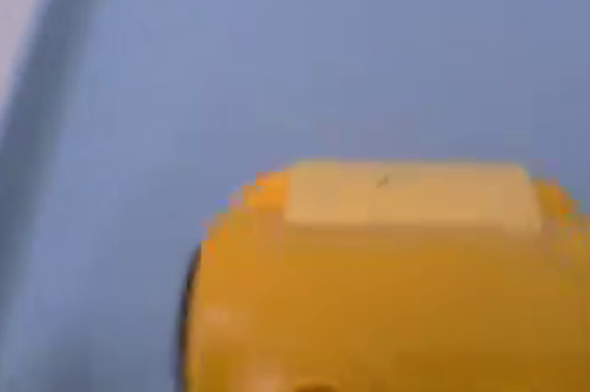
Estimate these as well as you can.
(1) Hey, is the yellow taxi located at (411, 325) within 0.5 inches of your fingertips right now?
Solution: No.
